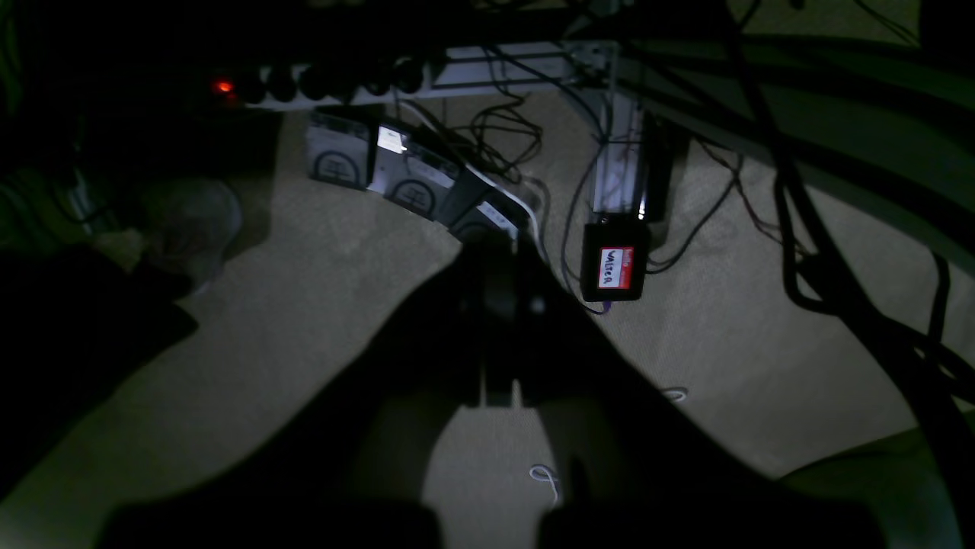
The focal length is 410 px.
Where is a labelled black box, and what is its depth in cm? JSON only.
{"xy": [617, 264], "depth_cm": 62.4}
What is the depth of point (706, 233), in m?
0.73
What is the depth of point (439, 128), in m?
0.65
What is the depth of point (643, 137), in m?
0.57
